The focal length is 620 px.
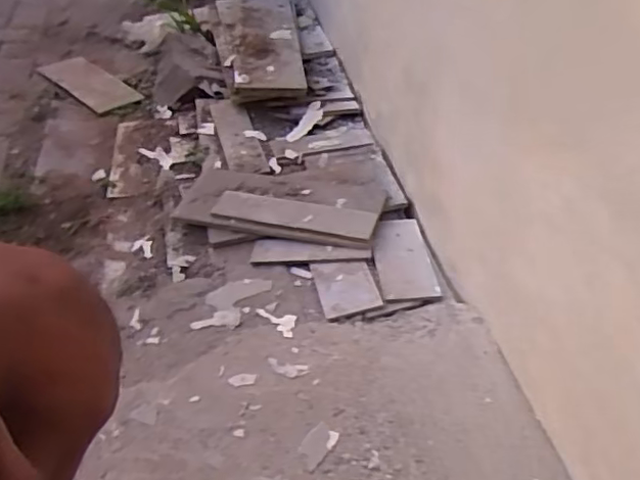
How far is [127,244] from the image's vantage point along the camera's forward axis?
109.8 cm

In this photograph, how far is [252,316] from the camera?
93.0 cm

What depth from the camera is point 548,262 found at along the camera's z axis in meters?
0.681

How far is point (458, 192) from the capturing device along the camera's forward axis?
916mm

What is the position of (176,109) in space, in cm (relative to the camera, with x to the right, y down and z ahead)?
(-34.5, -31.3, 148.9)

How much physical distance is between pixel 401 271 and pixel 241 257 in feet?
0.876

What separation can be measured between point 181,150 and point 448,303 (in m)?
0.682

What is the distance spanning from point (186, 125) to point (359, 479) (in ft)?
3.101

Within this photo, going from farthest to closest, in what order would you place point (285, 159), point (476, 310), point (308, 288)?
1. point (285, 159)
2. point (308, 288)
3. point (476, 310)

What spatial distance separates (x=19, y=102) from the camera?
152.8 centimetres

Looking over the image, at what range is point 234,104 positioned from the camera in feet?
4.480

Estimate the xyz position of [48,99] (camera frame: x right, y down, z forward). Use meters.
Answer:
(-0.676, -0.350, 1.543)

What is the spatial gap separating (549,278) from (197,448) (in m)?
0.449

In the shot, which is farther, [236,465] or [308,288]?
[308,288]

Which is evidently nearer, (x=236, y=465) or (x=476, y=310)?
(x=236, y=465)

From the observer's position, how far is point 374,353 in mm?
841

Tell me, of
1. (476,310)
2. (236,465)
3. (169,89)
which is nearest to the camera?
(236,465)

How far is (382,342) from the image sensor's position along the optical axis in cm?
85.9

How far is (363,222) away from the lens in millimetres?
1025

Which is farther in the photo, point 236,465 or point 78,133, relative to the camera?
point 78,133

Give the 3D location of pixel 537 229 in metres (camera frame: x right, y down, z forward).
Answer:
(0.241, -0.012, 0.688)

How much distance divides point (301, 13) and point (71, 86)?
2.122 feet

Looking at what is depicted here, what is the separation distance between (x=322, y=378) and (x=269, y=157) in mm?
573
